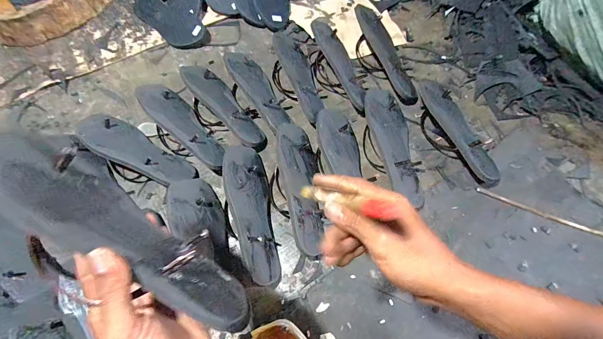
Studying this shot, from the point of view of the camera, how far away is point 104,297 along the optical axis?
0.698 ft

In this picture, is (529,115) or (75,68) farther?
(75,68)

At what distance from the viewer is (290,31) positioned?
2.498 ft

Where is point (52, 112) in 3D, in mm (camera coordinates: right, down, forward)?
(-556, -128, 691)

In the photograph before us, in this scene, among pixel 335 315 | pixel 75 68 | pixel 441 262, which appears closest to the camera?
pixel 441 262

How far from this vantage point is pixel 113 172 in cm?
61.8

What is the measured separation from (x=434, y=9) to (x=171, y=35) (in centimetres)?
64.8

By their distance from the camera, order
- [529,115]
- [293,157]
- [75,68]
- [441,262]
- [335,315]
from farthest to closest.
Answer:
[75,68], [529,115], [293,157], [335,315], [441,262]

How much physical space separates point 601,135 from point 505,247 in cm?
32.8

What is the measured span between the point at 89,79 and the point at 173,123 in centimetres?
28.8

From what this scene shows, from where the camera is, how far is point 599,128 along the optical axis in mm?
626

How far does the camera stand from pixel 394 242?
267 mm

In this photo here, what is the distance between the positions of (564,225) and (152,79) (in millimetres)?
890

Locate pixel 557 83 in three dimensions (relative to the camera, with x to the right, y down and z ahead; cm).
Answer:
(55.8, -18.8, 67.5)

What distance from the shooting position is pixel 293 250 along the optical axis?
55.5 centimetres

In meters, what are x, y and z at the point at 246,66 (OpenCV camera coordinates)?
(-0.123, -0.231, 0.692)

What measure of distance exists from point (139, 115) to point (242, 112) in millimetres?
240

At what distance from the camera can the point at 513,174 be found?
58.8 centimetres

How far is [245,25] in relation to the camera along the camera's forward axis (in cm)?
78.7

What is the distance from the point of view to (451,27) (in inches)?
28.80

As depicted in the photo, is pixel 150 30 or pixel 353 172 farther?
pixel 150 30

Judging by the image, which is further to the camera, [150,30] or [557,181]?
[150,30]

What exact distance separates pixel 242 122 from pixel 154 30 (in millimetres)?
381
